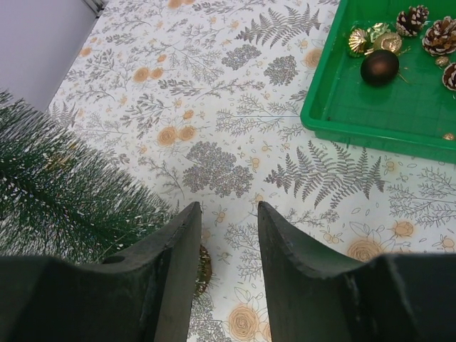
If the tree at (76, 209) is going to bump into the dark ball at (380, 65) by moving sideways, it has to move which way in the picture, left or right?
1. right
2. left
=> 1. right
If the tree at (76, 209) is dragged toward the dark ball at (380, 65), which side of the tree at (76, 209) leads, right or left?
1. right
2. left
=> 1. right
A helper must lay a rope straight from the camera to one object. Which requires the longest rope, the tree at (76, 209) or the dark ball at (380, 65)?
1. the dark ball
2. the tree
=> 1. the dark ball
